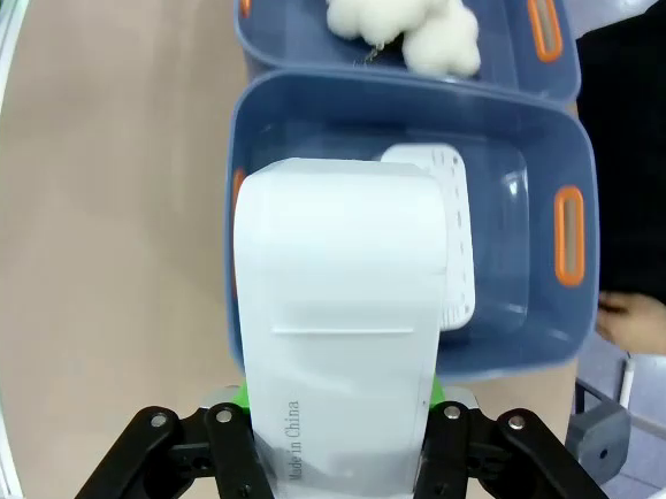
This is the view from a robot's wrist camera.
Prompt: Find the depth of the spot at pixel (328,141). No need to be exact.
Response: about 14 inches

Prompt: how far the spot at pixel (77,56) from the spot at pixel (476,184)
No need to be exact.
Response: about 16 inches

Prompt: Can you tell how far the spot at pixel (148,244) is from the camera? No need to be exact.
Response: about 13 inches

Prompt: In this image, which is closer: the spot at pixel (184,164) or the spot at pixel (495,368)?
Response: the spot at pixel (495,368)

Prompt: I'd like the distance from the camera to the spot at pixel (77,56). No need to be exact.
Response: about 12 inches

